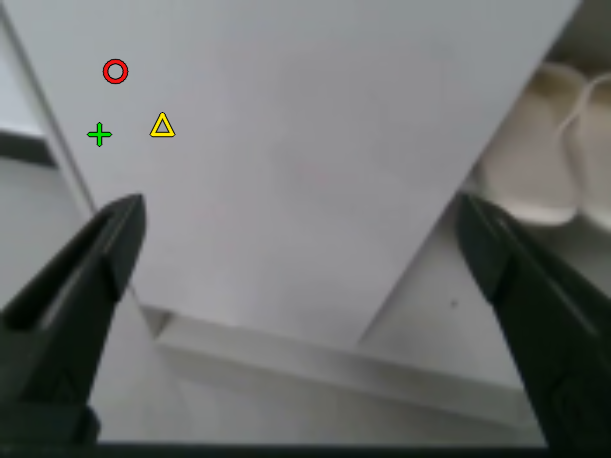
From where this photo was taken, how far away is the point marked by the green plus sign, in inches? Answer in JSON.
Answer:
{"estimate_in": 11.0}
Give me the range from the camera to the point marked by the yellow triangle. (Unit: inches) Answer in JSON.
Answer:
{"estimate_in": 10.5}
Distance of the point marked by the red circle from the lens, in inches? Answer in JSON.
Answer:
{"estimate_in": 9.5}
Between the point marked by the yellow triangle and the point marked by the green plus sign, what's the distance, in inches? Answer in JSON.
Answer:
{"estimate_in": 2.0}
